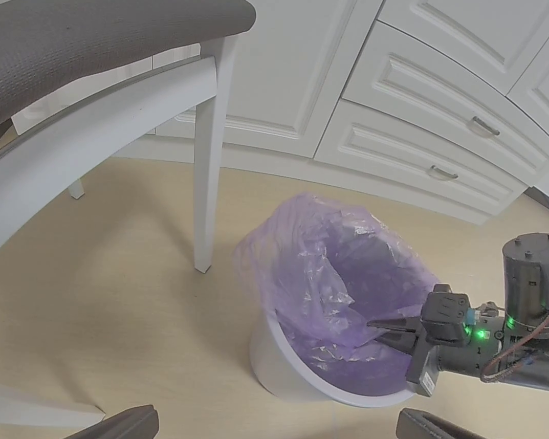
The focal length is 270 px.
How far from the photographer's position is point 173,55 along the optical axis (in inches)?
19.34

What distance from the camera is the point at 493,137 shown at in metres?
0.617

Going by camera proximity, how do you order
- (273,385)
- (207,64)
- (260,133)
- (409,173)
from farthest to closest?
(409,173) > (260,133) > (273,385) > (207,64)

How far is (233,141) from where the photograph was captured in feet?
2.173

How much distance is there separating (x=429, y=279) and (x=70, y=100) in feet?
2.599

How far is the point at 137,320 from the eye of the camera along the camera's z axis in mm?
412

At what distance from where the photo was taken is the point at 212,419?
1.093 feet

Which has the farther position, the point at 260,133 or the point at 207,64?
the point at 260,133

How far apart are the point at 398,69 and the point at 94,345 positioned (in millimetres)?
798

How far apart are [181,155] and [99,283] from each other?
38.9 centimetres

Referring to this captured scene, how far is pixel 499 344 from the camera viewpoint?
6.83 inches

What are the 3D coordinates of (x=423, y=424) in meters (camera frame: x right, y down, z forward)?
(0.048, 0.062, 0.060)

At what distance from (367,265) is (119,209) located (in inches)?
20.99

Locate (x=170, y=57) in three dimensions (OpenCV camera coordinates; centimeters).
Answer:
(-20.5, -33.7, 49.3)

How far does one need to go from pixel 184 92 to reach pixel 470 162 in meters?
0.816

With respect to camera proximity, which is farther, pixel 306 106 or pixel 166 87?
pixel 306 106

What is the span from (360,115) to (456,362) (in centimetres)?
56.5

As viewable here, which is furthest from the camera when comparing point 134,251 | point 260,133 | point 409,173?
point 409,173

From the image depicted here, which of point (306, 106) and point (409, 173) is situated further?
point (409, 173)

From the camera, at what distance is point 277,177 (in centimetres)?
75.8

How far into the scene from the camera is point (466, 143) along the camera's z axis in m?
0.642

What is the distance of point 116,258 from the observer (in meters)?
0.480

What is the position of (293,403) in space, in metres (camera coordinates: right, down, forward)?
(0.033, 0.310, 0.379)
